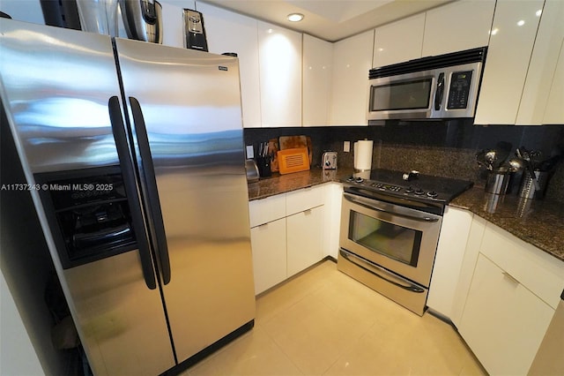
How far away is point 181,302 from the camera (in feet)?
4.09

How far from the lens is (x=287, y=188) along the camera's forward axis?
1.81 m

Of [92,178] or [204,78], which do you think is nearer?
[92,178]

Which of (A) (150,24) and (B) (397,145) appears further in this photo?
(B) (397,145)

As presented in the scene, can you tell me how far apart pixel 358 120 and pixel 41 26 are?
2.03 m

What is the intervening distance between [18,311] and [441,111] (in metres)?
2.46

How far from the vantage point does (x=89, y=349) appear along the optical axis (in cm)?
103

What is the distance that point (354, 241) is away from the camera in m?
2.06

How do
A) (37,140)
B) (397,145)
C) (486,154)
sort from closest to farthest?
(37,140)
(486,154)
(397,145)

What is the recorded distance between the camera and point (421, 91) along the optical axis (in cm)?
167

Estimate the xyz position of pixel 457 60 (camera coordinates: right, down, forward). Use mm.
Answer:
(1149, -832, 1487)

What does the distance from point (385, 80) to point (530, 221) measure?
131 cm

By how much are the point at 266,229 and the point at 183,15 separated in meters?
1.42

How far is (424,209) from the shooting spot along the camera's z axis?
1577mm

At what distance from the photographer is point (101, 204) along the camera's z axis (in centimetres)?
95

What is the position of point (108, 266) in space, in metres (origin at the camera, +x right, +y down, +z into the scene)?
(-0.76, 0.34, 1.00)

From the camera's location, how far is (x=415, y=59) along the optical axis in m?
1.68

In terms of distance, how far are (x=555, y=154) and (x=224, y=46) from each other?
7.46 feet

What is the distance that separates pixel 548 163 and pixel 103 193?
8.29 ft

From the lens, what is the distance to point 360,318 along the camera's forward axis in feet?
5.67

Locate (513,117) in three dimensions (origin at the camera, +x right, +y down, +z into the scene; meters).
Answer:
(1.39, -0.42, 1.36)

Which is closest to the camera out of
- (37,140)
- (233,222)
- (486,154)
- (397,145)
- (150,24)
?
(37,140)
